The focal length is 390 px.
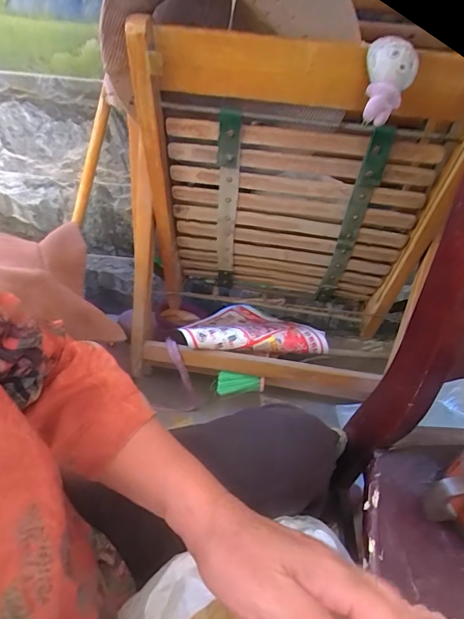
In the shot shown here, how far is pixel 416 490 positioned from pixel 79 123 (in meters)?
0.801

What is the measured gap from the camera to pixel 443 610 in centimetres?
33.1

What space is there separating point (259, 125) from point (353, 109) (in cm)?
13.7

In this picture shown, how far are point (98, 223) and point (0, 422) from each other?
0.800 m

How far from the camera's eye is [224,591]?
218mm

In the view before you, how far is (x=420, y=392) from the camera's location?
0.355 metres

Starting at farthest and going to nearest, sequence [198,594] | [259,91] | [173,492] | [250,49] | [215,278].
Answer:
[215,278] → [259,91] → [250,49] → [198,594] → [173,492]

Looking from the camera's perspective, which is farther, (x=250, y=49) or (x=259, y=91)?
(x=259, y=91)

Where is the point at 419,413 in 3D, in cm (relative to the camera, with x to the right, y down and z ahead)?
(17.8, 9.9, 37.5)

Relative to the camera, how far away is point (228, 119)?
1.882 feet

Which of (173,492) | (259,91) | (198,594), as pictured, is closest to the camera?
(173,492)

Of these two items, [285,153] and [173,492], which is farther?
[285,153]

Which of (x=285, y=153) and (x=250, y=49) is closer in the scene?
(x=250, y=49)

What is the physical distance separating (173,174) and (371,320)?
1.672ft

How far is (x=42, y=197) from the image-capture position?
2.890 ft

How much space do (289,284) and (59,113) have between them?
22.01 inches

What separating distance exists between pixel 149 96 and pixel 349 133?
292 millimetres

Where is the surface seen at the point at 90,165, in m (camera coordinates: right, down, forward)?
(-0.288, -0.294, 0.803)

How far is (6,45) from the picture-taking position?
2.241ft

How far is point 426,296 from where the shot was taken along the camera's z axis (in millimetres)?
325

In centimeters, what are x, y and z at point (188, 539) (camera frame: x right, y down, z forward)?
(-2.7, 14.2, 24.4)

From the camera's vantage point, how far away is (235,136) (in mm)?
589

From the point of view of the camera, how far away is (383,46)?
473mm
